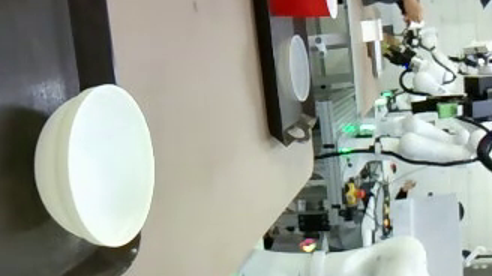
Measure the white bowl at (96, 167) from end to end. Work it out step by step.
Real size ≈ 10.2 cm
Edge pixels: (93, 87), (93, 243)
Size in pixels = 243 - 87 = 156 px
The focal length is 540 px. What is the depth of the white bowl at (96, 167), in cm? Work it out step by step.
Depth = focal length * real size / size in pixels = 540 * 10.2 / 156 = 35.3 cm
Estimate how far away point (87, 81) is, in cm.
42.0
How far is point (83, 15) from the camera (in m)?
0.407
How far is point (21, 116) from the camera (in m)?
0.363
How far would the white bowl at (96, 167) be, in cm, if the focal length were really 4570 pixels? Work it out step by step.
Depth = focal length * real size / size in pixels = 4570 * 10.2 / 156 = 298.8 cm
